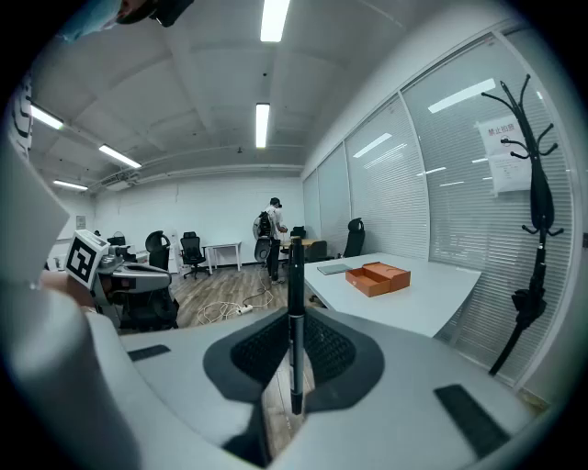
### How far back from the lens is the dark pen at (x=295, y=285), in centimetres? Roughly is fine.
Roughly 10 centimetres.

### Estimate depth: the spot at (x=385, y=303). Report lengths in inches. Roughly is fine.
Roughly 19 inches from the viewpoint.

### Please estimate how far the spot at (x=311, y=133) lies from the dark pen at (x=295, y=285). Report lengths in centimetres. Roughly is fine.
Around 384 centimetres.

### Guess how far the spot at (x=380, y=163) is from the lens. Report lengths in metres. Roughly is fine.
The camera is 1.29 metres from the spot at (x=380, y=163).

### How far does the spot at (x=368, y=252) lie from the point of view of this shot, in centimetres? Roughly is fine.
Around 165 centimetres.

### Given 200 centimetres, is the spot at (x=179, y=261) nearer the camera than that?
No

